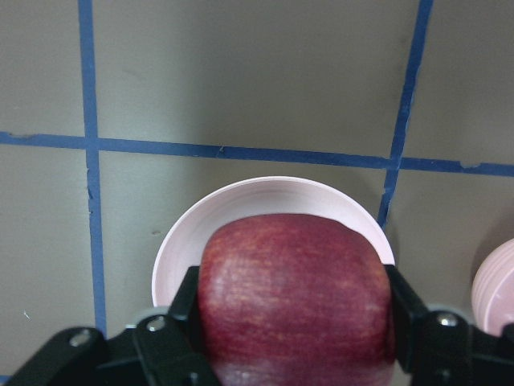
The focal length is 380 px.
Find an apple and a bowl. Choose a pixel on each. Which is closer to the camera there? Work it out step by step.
Apple: pixel (295, 291), depth ≈ 12.1 cm
Bowl: pixel (275, 193), depth ≈ 29.2 cm
Depths: 12.1 < 29.2
Closer to the camera: apple
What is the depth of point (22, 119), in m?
0.284
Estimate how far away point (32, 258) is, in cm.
31.9
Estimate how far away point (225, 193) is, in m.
0.279
